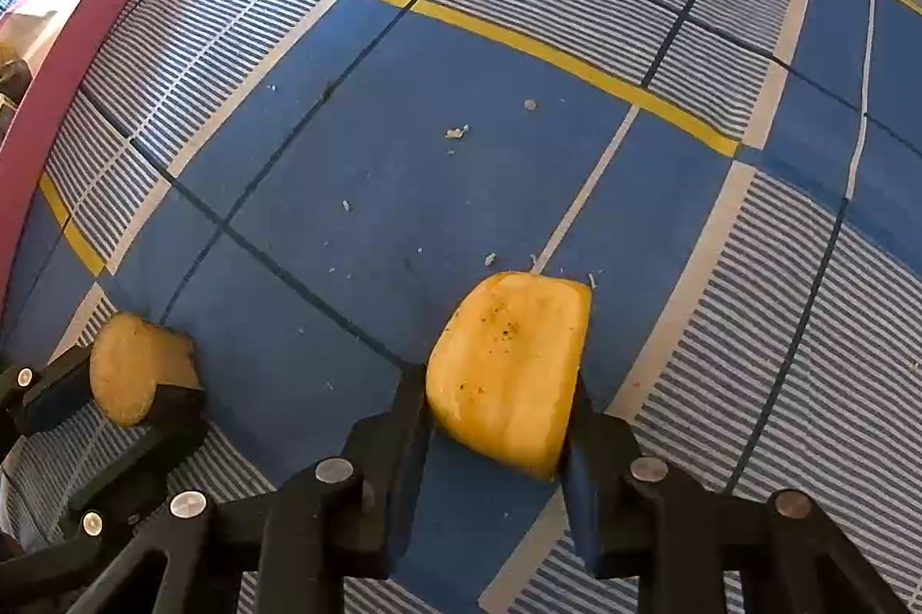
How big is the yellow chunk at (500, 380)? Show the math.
Real size ~ 4.1 cm
Edge pixels: (485, 455), (522, 272)
Apparent size = sqrt((522 - 485)**2 + (455 - 272)**2) = 187 px
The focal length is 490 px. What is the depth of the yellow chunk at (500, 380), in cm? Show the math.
Depth = focal length * real size / apparent size = 490 * 4.1 / 187 = 10.7 cm
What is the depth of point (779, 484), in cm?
10.3
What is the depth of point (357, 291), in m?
0.135
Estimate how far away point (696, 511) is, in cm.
6.5
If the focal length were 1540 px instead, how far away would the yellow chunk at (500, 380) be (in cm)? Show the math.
Depth = focal length * real size / apparent size = 1540 * 4.1 / 187 = 33.8 cm
